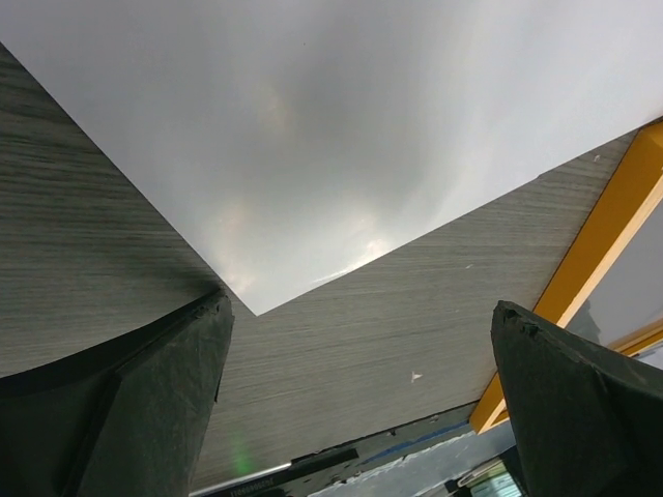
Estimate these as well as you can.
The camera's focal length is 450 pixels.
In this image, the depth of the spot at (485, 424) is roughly forty-nine centimetres.
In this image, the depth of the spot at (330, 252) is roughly sixteen centimetres.
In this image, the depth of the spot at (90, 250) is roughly twelve centimetres.
